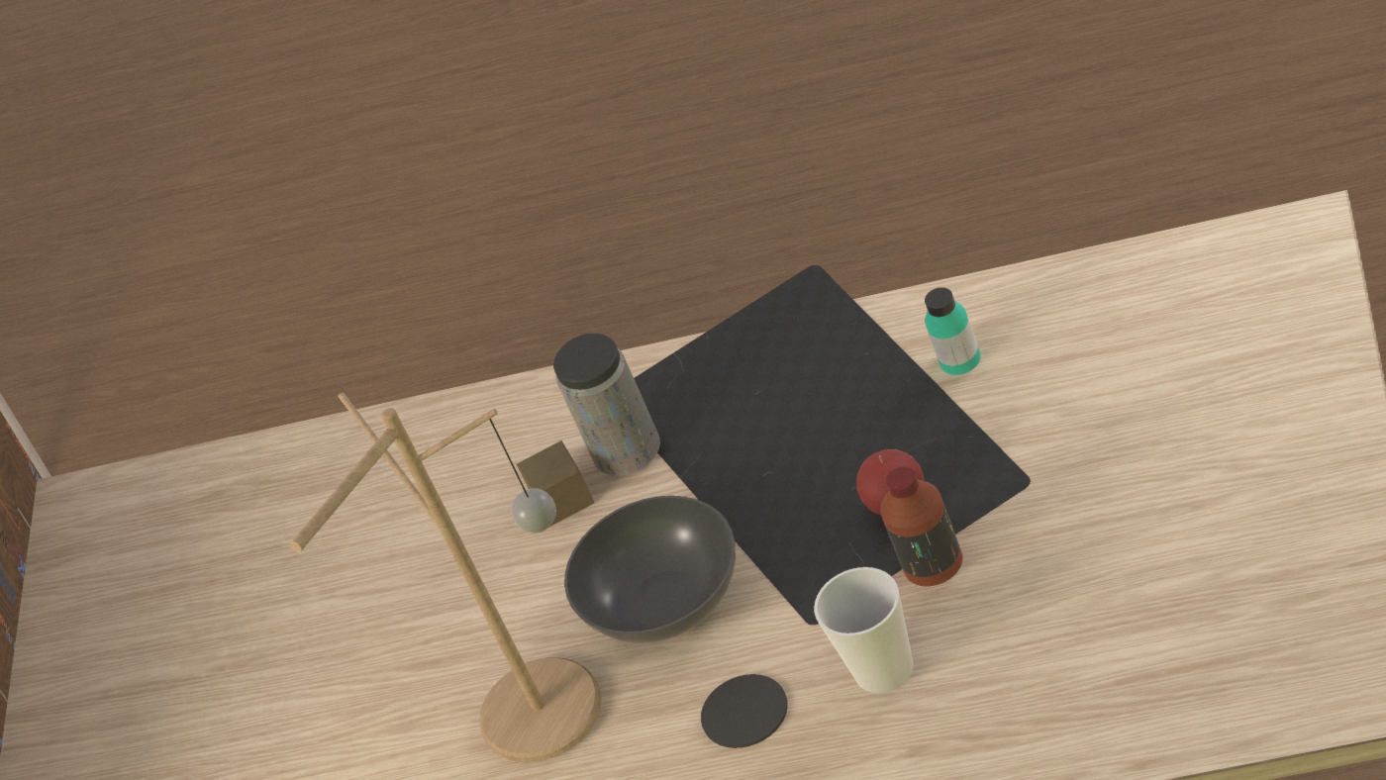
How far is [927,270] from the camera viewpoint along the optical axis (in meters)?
5.190

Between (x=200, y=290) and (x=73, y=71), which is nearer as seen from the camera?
(x=200, y=290)

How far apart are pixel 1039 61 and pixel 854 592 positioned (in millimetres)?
1703

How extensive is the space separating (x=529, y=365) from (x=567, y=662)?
133.0 centimetres

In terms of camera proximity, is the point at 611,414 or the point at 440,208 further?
the point at 440,208

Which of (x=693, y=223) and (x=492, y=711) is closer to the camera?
(x=492, y=711)

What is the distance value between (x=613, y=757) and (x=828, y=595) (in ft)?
0.907

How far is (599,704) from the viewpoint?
395.6cm

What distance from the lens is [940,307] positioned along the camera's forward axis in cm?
406.9

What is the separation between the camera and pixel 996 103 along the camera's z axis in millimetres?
5370

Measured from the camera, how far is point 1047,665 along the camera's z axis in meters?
3.832

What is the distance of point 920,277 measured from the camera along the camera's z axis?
5185mm

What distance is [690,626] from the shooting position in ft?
12.952

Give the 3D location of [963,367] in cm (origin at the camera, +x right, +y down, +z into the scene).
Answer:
(28.3, -2.3, 412.3)

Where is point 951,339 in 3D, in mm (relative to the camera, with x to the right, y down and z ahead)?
(269, -53, 4092)

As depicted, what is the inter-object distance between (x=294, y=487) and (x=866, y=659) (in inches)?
31.09

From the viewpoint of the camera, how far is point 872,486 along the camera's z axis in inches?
156.79
